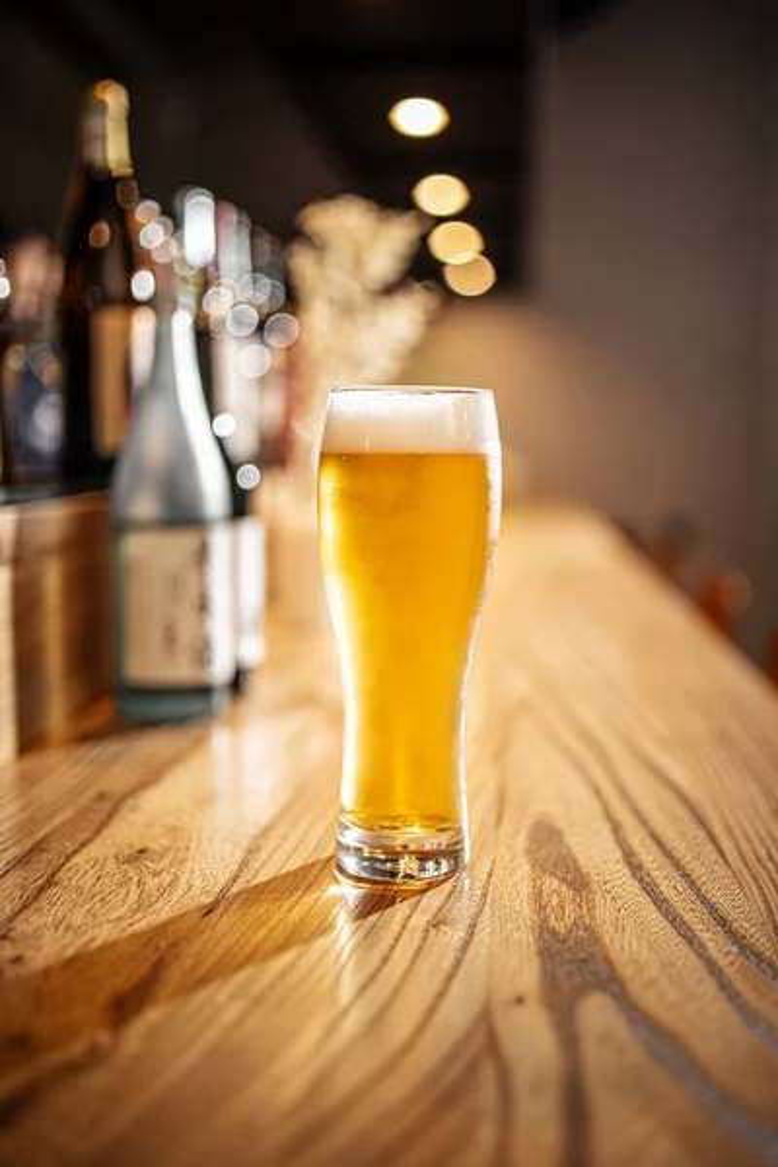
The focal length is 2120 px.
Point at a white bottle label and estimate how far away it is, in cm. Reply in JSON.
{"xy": [177, 607], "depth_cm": 122.7}
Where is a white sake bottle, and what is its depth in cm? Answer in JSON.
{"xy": [174, 541], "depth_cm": 122.8}
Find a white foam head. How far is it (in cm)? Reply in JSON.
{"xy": [411, 421], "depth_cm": 94.5}
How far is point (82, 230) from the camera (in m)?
1.57
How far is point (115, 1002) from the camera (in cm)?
83.6
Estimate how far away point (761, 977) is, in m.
0.86
